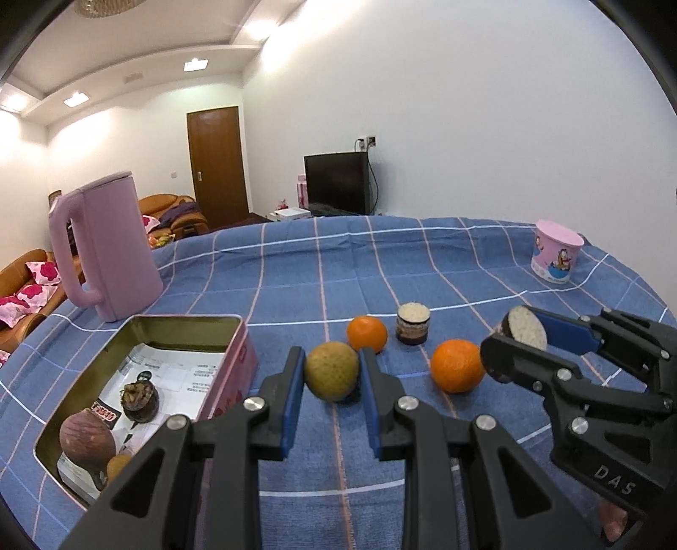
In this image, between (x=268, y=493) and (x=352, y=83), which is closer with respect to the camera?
(x=268, y=493)

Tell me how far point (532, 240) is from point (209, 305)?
58.4 cm

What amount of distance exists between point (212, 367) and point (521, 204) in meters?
1.248

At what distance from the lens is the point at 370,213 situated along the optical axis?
5.668 feet

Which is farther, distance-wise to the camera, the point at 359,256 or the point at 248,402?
the point at 359,256

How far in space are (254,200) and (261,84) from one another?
6.558ft

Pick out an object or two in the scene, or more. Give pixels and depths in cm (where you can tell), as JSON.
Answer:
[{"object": "pink cartoon cup", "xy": [556, 256]}, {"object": "pink kettle", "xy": [106, 254]}, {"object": "purple-brown fruit", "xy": [87, 440]}, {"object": "pink tin", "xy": [237, 339], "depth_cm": 19.3}, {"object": "dark knobbly fruit", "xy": [140, 400], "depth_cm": 15.6}, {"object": "blue checked cloth", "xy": [339, 271], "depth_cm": 38.4}]

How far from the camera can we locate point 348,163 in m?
1.603

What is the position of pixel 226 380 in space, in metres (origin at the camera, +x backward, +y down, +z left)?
(-0.162, 0.064, 0.073)

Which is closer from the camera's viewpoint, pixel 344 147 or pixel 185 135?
pixel 344 147

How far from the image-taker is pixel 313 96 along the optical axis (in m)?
1.860

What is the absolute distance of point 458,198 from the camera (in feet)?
3.823

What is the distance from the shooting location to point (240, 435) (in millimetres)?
63

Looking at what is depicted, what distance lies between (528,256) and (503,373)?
1.414ft

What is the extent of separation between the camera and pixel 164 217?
2.803 meters

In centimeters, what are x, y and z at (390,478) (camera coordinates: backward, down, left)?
(-12.7, 11.8, -3.7)

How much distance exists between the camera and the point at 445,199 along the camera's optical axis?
1244mm

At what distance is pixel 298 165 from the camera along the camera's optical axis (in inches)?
97.78
